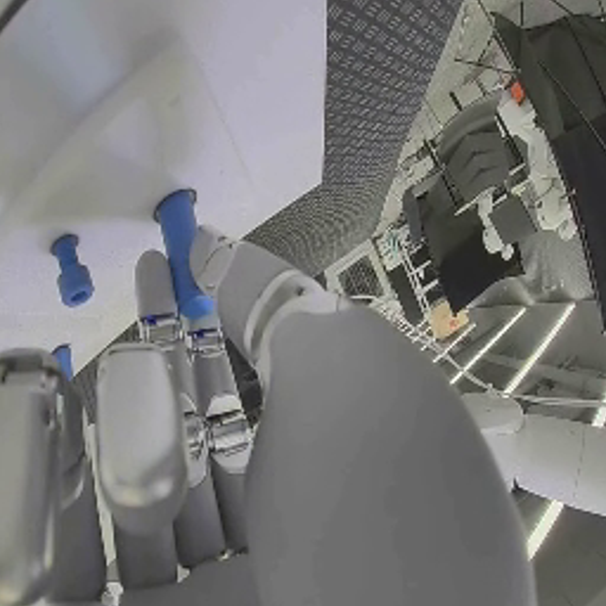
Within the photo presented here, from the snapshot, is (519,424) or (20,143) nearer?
(20,143)

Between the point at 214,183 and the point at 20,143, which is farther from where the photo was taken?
the point at 214,183

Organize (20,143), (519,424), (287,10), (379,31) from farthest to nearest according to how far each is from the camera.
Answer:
1. (519,424)
2. (379,31)
3. (287,10)
4. (20,143)

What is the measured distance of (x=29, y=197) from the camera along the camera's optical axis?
7.6 cm

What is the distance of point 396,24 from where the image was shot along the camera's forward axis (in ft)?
0.41

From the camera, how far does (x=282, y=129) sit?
14.8 centimetres

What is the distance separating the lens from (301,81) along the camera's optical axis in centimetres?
12.7

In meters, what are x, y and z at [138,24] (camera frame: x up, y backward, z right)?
(0.058, -0.064, -0.040)

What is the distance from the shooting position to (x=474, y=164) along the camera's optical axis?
1369mm

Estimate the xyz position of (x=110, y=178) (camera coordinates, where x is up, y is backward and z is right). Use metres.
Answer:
(0.037, -0.098, -0.067)

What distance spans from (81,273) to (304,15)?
109 mm

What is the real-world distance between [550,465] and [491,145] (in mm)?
1383

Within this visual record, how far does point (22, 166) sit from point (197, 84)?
5.8 centimetres

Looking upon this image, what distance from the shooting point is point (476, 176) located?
4.541 ft

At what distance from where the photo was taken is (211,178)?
0.471 feet

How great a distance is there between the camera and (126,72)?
0.236 feet

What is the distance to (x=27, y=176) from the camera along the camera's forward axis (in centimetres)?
7.0

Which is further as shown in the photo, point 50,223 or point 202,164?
point 202,164

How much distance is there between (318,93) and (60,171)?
4.40 inches

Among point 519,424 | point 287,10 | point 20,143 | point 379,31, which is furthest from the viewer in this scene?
point 519,424

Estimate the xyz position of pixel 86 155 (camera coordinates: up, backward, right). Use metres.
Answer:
(0.039, -0.083, -0.066)

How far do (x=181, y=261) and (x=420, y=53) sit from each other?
15.3 centimetres
